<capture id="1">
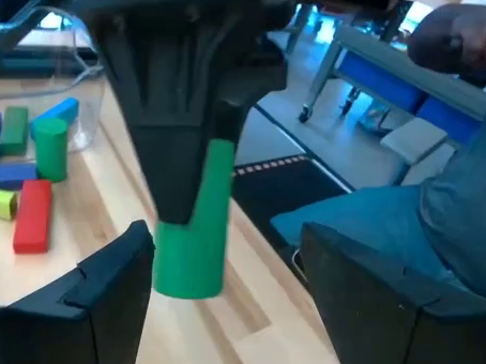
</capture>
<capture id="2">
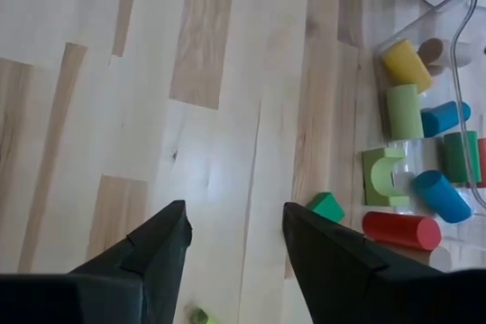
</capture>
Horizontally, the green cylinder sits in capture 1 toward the left.
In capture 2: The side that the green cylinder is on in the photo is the right.
